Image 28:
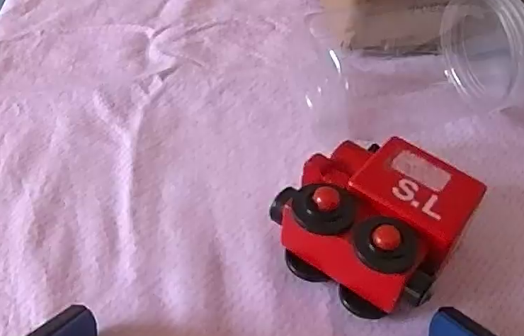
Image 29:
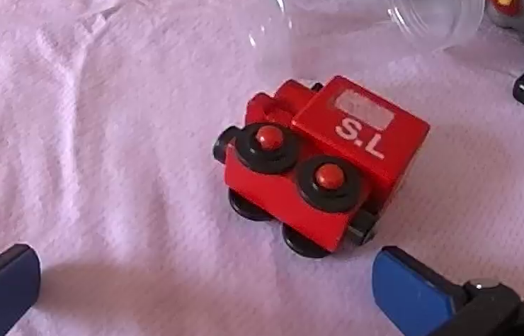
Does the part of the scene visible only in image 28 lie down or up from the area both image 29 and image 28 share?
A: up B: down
A
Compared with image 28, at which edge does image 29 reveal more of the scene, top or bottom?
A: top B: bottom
B
